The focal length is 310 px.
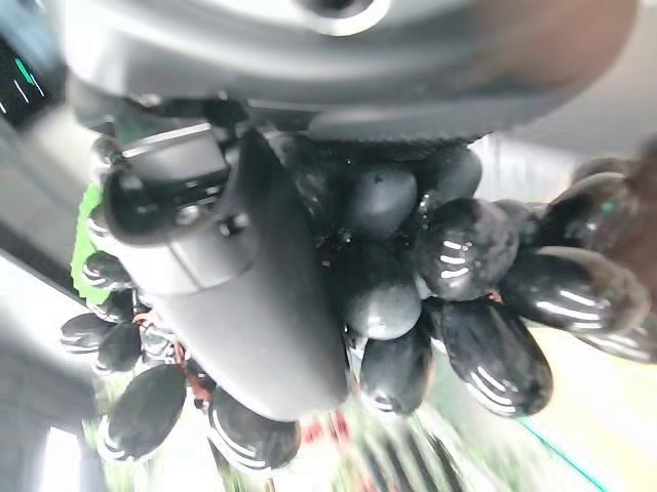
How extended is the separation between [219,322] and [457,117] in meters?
0.066

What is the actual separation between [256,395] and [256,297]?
32 mm

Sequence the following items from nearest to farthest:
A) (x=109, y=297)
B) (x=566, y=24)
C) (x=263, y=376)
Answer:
(x=566, y=24), (x=263, y=376), (x=109, y=297)

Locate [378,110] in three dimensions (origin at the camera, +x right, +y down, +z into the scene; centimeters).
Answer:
(1.0, -2.8, 6.1)

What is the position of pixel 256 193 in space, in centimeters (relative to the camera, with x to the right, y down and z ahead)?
(-1.4, -1.2, 6.1)

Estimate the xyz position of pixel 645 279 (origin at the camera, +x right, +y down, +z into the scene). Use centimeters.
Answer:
(9.0, 0.8, 8.6)

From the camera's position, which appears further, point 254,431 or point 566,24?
point 254,431

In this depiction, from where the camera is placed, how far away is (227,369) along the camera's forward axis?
0.074m

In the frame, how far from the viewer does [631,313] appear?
7.9cm

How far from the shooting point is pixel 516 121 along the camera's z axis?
0.222ft

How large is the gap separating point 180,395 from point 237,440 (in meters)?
0.043

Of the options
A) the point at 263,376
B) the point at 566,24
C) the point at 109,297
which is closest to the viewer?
the point at 566,24

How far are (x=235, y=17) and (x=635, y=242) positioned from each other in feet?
0.386

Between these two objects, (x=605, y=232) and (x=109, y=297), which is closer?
(x=605, y=232)

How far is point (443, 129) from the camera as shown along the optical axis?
69 mm

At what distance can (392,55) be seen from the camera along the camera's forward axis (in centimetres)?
5.0

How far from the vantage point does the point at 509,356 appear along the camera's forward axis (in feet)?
0.272

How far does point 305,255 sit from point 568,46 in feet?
0.206

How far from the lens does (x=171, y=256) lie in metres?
0.055

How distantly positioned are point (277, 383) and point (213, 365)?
0.056ft

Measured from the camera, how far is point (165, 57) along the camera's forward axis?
0.158 ft

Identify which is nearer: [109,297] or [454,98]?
[454,98]

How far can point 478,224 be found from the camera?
2.97 inches
